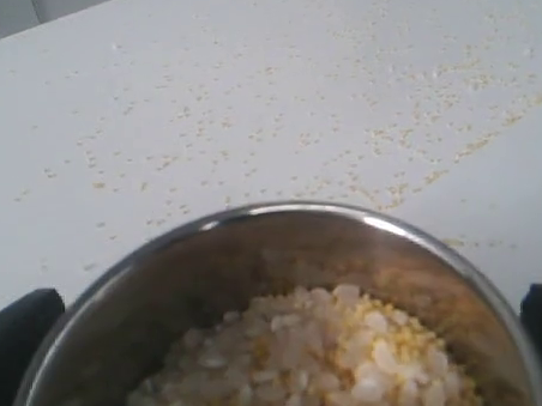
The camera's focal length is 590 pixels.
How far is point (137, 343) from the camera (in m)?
0.111
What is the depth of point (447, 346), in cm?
10.9
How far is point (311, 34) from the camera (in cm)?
33.1
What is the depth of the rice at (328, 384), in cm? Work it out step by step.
Actual span ~ 6.1 cm
Endpoints: (140, 384), (474, 384)
Span in pixels = 474 - 140 = 334 px
Distance = focal length * actual span / span in pixels = 590 * 6.1 / 334 = 10.8 cm
